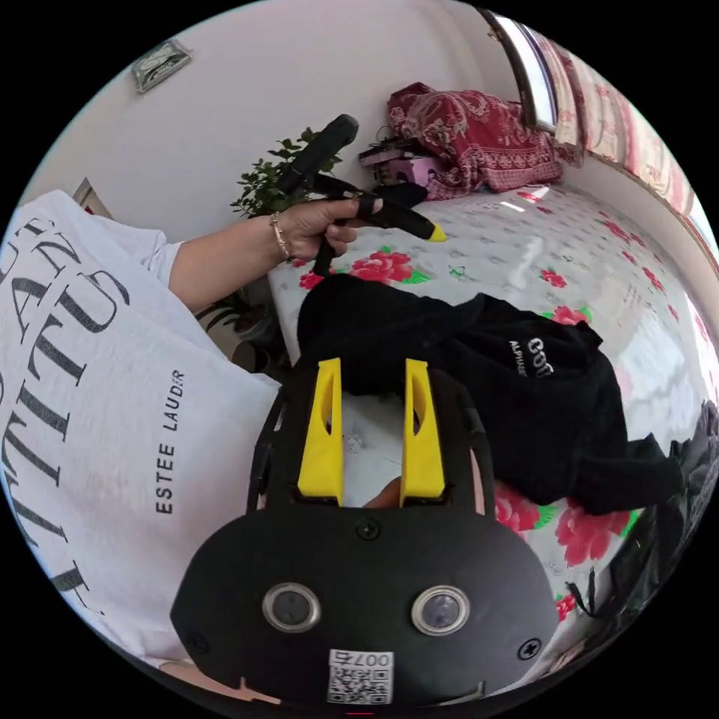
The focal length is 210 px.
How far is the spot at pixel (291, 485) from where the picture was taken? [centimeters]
6.1 cm.
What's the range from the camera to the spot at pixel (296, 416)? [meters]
0.083 m.
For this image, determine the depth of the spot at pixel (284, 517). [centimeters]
4.6 cm.
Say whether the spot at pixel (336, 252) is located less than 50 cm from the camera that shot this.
Yes.
